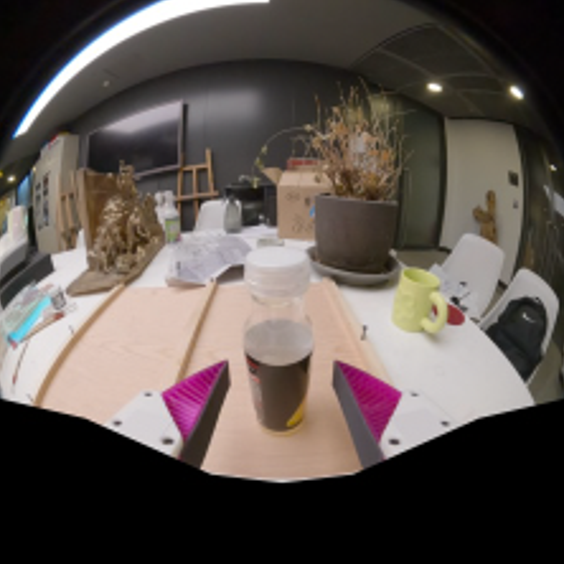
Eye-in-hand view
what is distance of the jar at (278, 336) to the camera 143 mm.
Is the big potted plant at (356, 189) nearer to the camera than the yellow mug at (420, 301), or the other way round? The yellow mug.
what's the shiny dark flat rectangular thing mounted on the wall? it looks like a tv screen.
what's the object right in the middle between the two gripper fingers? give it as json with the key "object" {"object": "bottle"}
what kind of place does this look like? it looks like an indoor studio or workroom with a cluttered table.
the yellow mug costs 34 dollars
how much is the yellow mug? 34 dollars
